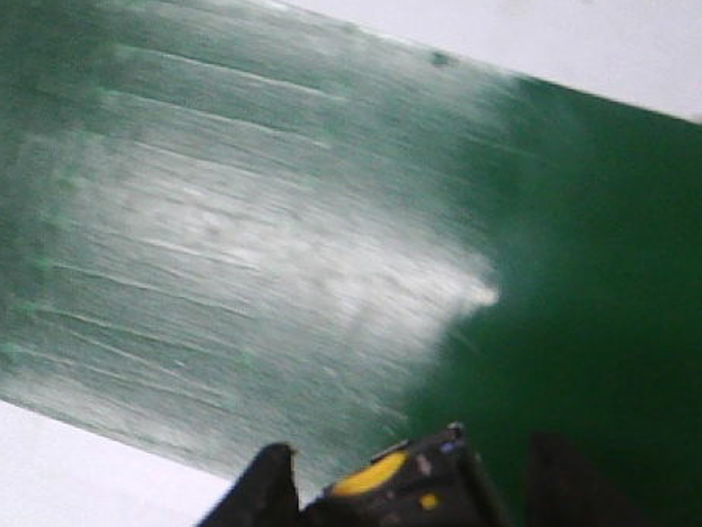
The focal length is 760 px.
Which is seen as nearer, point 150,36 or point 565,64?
point 150,36

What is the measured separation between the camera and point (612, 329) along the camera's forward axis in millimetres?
216

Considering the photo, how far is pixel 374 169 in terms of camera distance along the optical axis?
23.4cm

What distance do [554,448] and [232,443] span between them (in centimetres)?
15.0

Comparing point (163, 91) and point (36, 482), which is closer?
point (163, 91)

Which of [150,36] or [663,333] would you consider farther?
[150,36]

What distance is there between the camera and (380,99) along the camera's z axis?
234 millimetres

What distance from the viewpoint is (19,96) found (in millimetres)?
259

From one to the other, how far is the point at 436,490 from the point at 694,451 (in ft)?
0.441

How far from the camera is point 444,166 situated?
22.9 centimetres

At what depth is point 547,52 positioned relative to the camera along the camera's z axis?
0.964ft

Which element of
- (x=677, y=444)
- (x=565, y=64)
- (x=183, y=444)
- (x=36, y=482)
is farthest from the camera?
(x=36, y=482)

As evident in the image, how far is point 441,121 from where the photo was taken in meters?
0.230

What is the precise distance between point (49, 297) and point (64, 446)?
99 mm

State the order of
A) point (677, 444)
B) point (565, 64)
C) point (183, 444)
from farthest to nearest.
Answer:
point (565, 64), point (183, 444), point (677, 444)

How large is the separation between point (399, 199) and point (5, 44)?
13.8 cm

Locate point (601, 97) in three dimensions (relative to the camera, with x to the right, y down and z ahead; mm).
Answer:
(73, -48, 220)

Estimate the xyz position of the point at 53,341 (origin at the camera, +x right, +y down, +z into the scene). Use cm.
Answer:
(-9.3, 2.5, 25.1)

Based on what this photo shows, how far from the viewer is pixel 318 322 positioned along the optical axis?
9.22 inches

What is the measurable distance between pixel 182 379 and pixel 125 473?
99 millimetres

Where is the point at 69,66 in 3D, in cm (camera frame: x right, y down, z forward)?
(-8.9, -6.2, 25.6)

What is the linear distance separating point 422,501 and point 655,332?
0.132m

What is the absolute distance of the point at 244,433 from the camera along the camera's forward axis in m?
0.237
